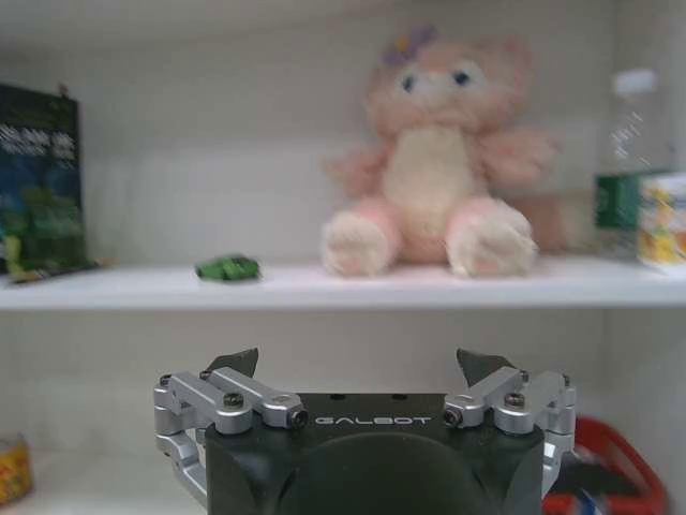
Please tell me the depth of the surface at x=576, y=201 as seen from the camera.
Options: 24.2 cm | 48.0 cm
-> 48.0 cm
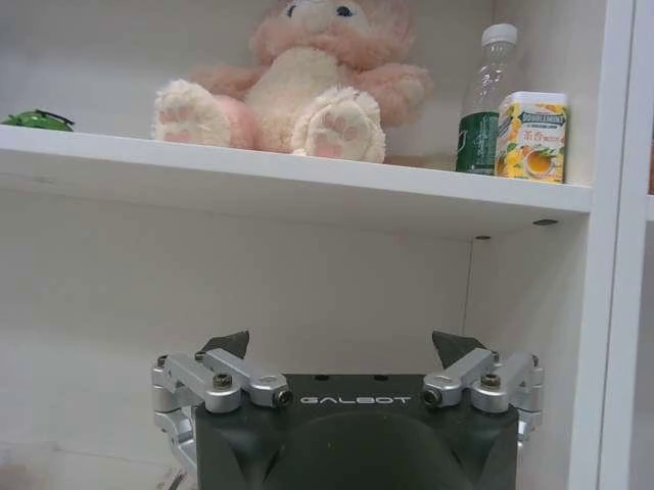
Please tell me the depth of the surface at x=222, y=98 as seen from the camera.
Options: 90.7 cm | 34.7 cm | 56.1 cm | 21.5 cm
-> 34.7 cm
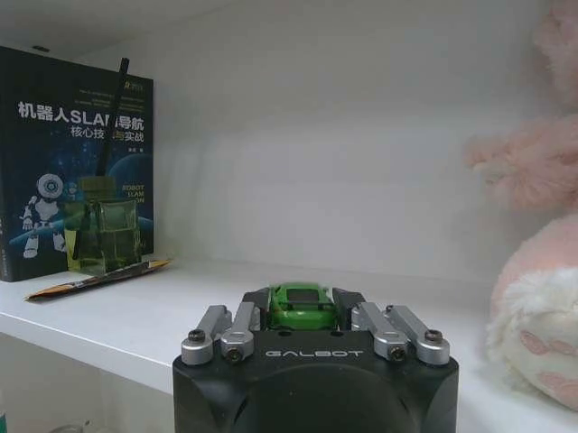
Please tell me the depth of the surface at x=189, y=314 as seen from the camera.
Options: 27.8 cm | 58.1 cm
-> 27.8 cm
